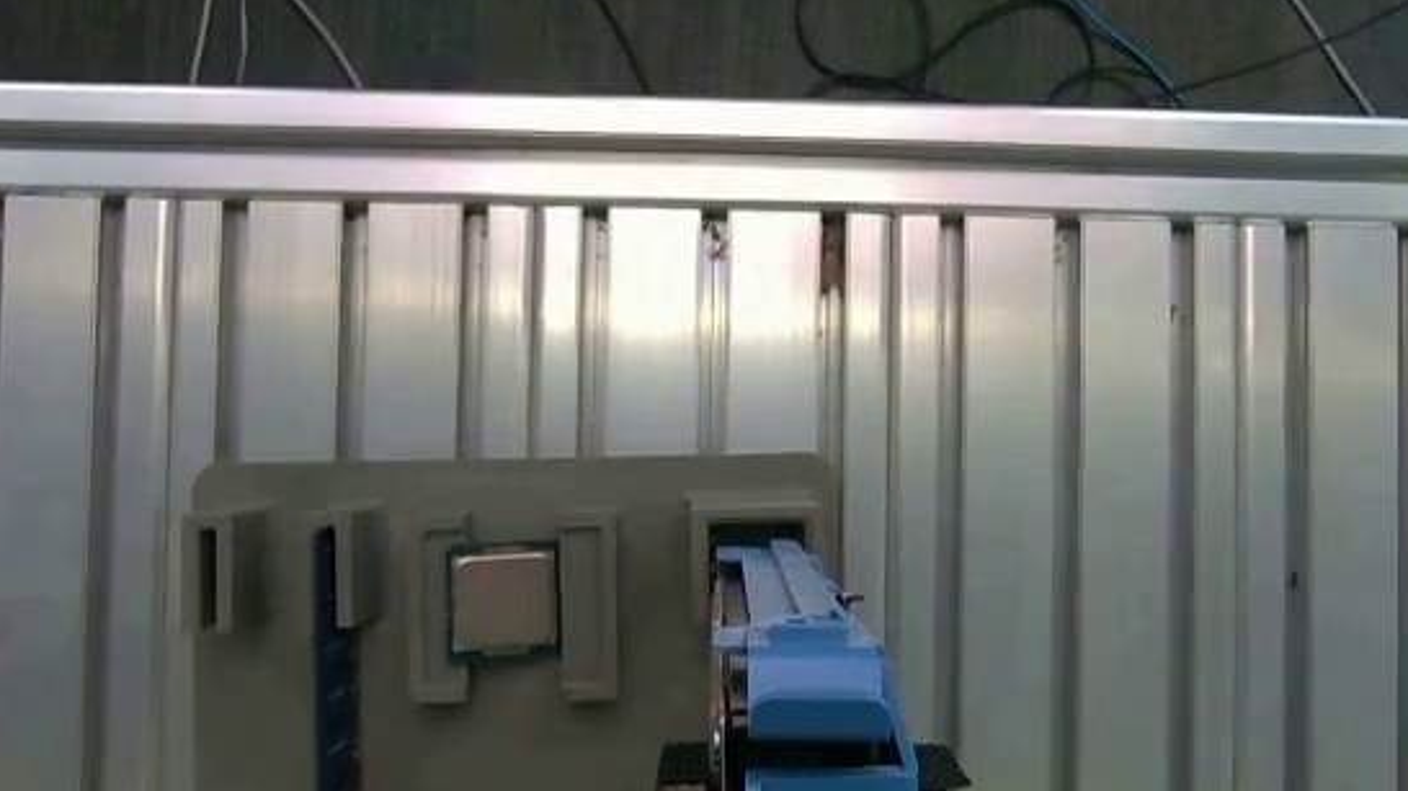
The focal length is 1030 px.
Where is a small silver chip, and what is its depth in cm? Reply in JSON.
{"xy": [501, 593], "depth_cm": 31.9}
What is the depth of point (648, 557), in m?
0.329
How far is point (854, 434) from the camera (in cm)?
34.3
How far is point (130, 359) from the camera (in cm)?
33.6
